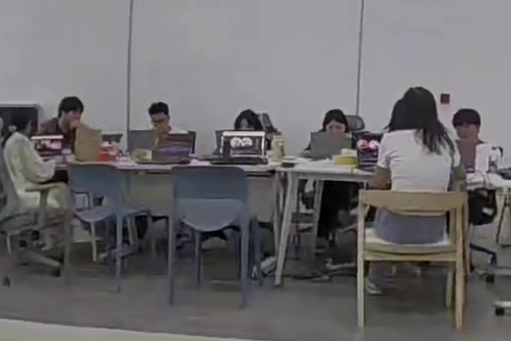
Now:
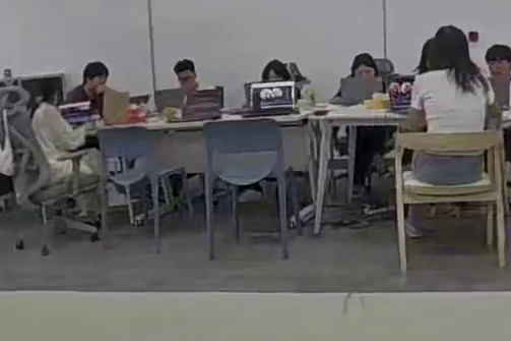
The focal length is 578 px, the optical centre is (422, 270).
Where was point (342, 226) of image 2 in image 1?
[303, 279]
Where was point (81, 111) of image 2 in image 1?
[53, 144]
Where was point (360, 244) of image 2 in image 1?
[319, 298]
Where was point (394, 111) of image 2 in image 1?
[361, 168]
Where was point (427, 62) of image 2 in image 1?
[396, 121]
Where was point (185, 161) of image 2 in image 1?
[151, 203]
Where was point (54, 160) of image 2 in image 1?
[22, 190]
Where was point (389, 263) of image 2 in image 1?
[346, 318]
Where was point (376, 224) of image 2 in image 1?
[336, 279]
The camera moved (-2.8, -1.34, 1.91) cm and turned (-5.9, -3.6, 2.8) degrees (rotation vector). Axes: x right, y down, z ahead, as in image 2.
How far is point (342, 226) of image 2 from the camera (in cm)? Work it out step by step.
Same point in image 1: (303, 279)
Lens distortion: small
Corrected for the turn = (303, 279) rotated by (5.9, 3.6, -2.8) degrees = (339, 224)
Disparity in x = 339 - 342 = -3 px, too small to triangulate
Estimated depth ~ 385.0 cm
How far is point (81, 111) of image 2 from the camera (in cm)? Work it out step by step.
Same point in image 1: (53, 144)
Lens distortion: too large to triangulate
Estimated depth ~ 393.5 cm
